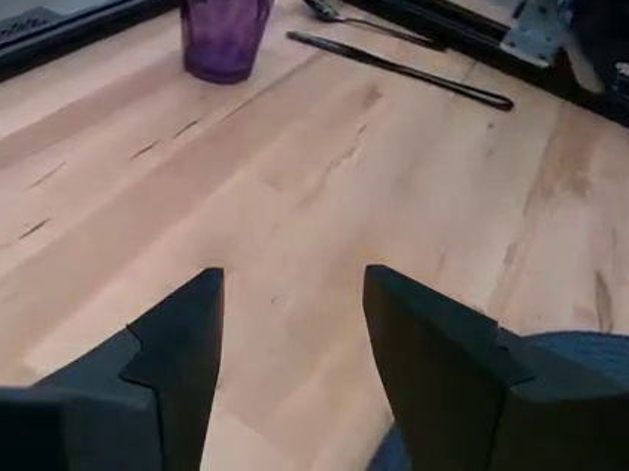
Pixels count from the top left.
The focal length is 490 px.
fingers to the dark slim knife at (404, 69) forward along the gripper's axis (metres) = 0.39
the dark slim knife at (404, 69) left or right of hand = right
